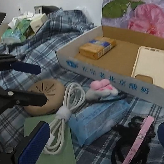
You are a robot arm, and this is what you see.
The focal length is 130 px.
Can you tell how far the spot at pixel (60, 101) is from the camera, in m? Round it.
0.20 metres
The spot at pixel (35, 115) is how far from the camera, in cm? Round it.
19 centimetres
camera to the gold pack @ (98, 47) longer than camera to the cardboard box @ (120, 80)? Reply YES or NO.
YES
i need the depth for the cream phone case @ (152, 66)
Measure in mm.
235 millimetres
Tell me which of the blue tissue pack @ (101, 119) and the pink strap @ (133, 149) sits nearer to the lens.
the pink strap
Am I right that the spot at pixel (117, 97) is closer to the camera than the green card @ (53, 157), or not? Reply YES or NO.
NO
